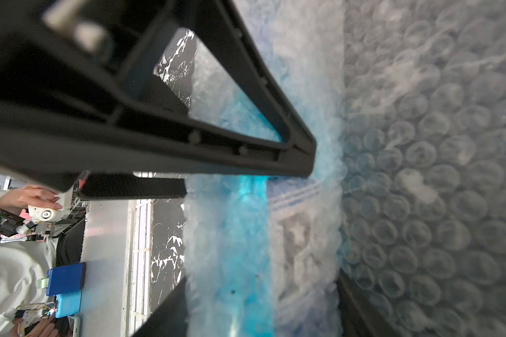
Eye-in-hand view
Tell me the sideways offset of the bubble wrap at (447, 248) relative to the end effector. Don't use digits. Seven centimetres to the right.
